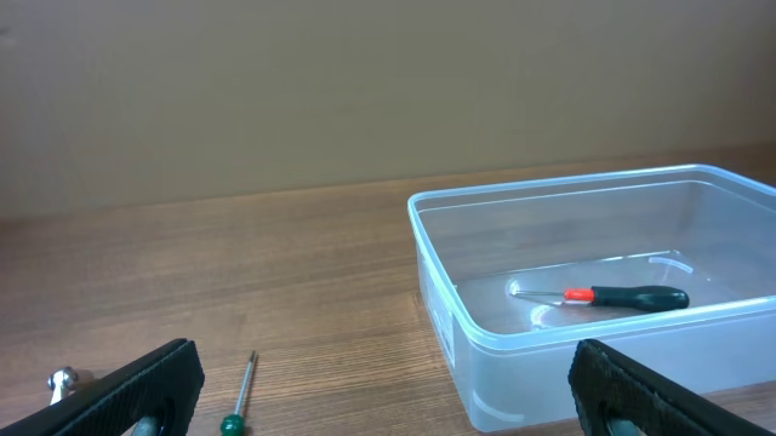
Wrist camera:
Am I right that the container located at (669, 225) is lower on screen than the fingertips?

No.

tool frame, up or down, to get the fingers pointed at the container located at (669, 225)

Down.

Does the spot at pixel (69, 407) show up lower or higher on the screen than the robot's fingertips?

Lower.

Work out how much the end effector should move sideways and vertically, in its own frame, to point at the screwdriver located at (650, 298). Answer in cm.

Right: 22.7 centimetres, down: 13.9 centimetres.

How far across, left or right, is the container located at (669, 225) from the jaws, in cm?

Right: 28.4 centimetres.

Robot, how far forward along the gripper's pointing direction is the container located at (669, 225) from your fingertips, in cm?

28.1 centimetres.

